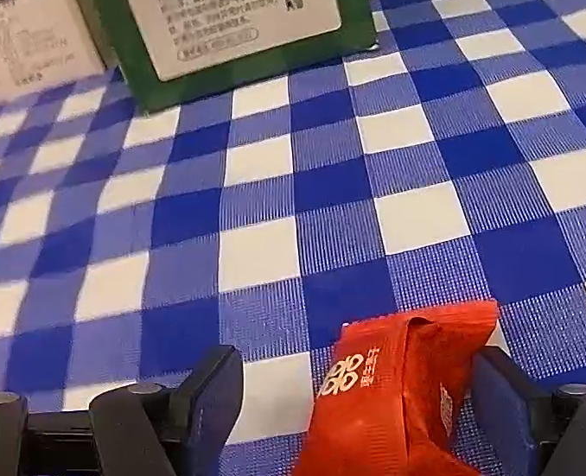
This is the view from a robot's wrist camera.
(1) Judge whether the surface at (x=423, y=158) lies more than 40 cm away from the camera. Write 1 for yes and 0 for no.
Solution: 0
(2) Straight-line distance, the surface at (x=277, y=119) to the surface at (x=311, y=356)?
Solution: 12.8 cm
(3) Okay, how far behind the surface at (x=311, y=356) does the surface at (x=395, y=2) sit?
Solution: 16.0 cm
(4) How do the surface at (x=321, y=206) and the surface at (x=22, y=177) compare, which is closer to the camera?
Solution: the surface at (x=321, y=206)
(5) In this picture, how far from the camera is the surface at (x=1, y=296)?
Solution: 24.1 cm
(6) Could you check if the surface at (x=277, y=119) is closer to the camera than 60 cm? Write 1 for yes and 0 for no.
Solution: 1
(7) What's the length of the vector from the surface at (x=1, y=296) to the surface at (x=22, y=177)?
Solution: 8.7 cm
